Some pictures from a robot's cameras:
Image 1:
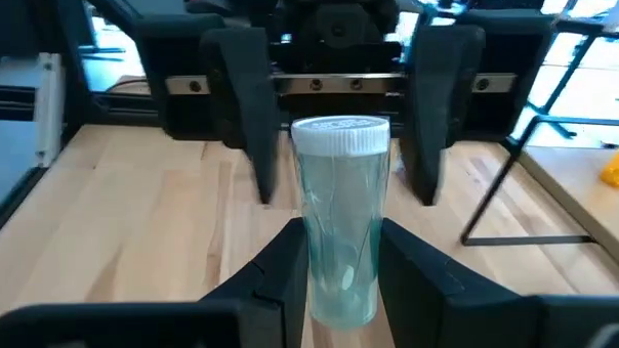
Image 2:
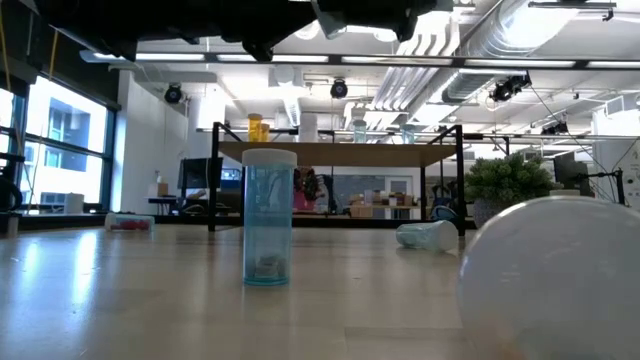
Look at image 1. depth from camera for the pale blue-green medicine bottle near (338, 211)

93 millimeters

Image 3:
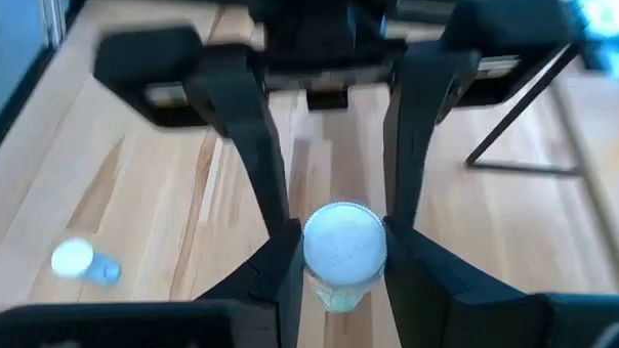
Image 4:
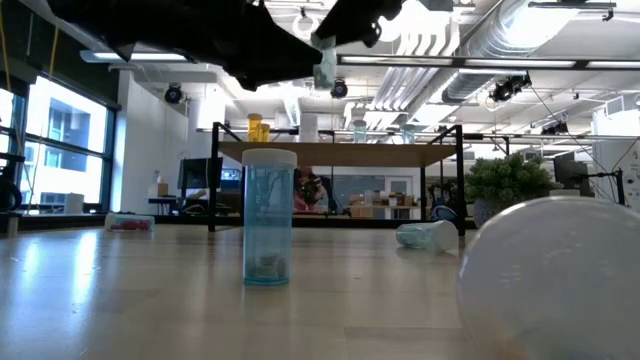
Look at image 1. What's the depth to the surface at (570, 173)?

297 millimeters

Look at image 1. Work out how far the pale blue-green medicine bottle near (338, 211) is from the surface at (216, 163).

409 millimeters

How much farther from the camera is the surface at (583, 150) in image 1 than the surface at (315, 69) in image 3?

192 millimeters

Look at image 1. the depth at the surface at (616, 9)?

2158 millimeters

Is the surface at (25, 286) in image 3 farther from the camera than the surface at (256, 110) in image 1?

Yes

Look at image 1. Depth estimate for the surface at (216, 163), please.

476 millimeters

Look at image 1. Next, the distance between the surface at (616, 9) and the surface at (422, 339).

3097 millimeters

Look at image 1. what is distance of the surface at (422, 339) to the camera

67 millimeters

